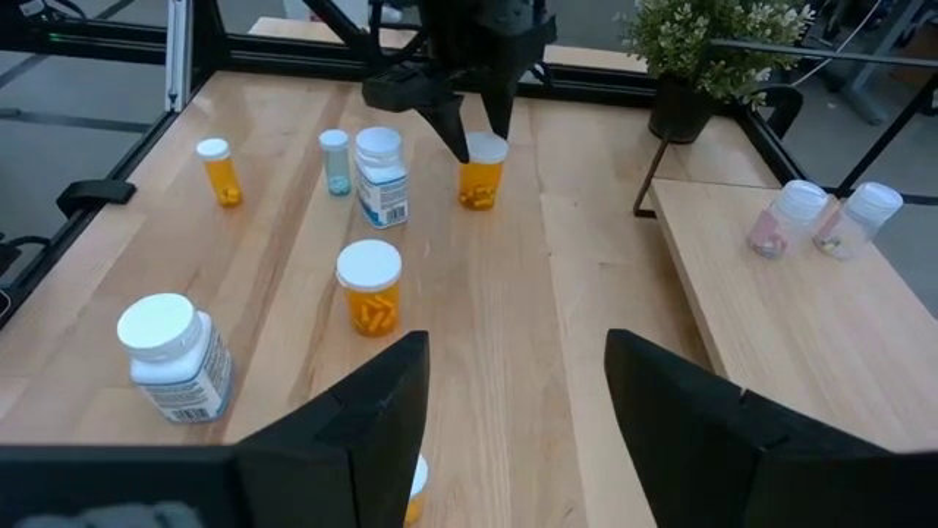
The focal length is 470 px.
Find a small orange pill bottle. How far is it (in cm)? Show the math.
Location: (370, 257)
Endpoints: (368, 239), (368, 335)
Size in pixels = 335 - 239 = 96 px
Actual size ≈ 7.4 cm
Distance from the camera = focal length × actual size / size in pixels = 470 × 7.4 / 96 = 36.2 cm
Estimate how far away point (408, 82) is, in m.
0.352
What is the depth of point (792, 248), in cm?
41.7
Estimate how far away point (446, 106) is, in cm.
37.9
